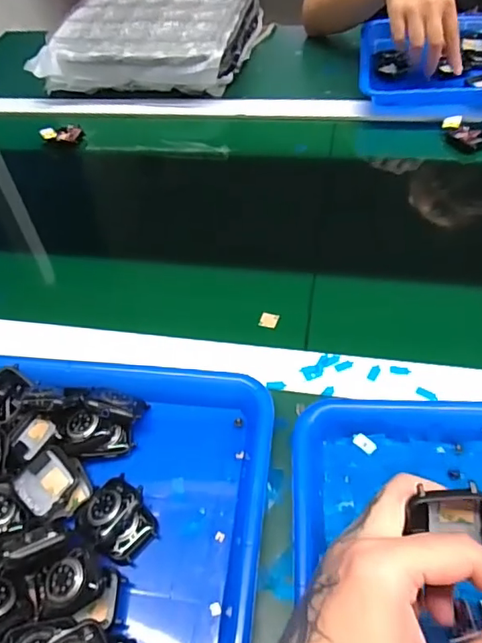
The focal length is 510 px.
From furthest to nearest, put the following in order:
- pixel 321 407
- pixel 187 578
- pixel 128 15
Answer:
pixel 128 15 → pixel 321 407 → pixel 187 578

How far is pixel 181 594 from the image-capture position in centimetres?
31.9

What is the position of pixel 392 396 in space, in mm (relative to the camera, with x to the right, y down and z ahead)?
(119, 59, 403)

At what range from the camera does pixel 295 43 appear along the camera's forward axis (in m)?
0.867

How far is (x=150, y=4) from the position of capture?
76.1 centimetres

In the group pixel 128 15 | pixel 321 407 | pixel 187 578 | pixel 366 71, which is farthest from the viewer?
pixel 128 15

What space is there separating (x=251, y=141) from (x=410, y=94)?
242mm

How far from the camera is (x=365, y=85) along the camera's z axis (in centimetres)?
65.3

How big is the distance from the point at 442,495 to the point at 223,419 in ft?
0.629

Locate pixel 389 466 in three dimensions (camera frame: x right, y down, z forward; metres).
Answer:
(0.105, 0.103, 0.363)

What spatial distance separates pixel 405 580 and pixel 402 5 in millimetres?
660

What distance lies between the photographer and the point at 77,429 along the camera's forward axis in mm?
372

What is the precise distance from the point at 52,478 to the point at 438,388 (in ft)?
0.972

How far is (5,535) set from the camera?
1.075ft

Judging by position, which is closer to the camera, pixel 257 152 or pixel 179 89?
pixel 179 89

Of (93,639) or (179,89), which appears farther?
(179,89)

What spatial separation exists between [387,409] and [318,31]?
2.317 feet

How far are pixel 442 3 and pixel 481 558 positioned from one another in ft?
2.097

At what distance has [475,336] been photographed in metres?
0.474

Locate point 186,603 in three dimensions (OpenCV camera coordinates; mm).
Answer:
(-34, 175, 317)

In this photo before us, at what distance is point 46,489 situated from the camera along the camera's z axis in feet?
1.149

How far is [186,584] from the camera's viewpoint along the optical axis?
32.3 centimetres
